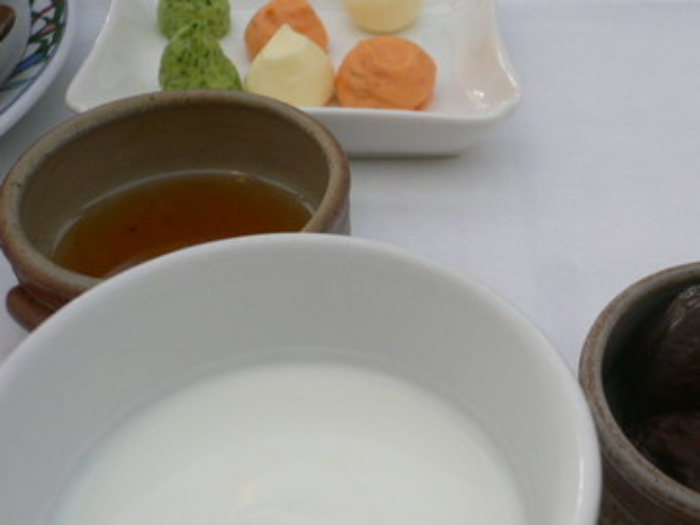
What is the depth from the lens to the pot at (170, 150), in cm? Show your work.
Edges: (0, 241), (335, 137)
Real size across the line of sight ~ 10.3 cm
Apparent size = sqrt((335 - 0)**2 + (241 - 137)**2) = 351 px
Focal length ~ 980 px
Depth = focal length * real size / apparent size = 980 * 10.3 / 351 = 28.8 cm
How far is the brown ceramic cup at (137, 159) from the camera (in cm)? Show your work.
Edges: (0, 238), (334, 135)
Real size across the line of sight ~ 10.3 cm
Apparent size = sqrt((334 - 0)**2 + (238 - 135)**2) = 350 px
Depth = focal length * real size / apparent size = 980 * 10.3 / 350 = 28.8 cm
